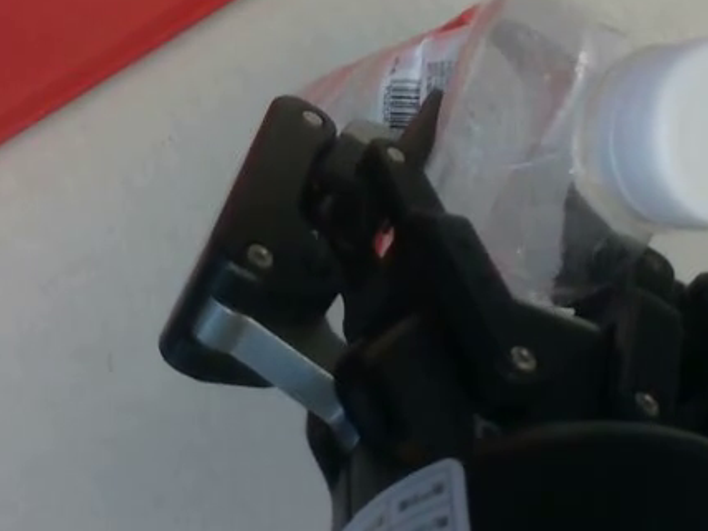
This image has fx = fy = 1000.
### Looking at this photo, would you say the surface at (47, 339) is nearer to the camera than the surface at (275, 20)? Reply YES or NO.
NO.

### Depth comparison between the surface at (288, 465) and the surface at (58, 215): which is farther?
The surface at (288, 465).

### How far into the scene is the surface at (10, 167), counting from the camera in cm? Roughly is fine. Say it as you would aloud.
Fifty centimetres.

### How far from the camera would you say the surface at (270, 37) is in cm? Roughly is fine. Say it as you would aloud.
Forty-seven centimetres.

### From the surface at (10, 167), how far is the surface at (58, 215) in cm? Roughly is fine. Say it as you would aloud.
Three centimetres.

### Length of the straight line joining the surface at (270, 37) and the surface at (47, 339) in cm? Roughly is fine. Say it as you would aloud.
Twenty-two centimetres.

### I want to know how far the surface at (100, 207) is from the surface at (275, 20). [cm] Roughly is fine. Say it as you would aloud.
Thirteen centimetres.

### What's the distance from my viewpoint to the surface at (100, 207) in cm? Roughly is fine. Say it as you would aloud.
Fifty-two centimetres.

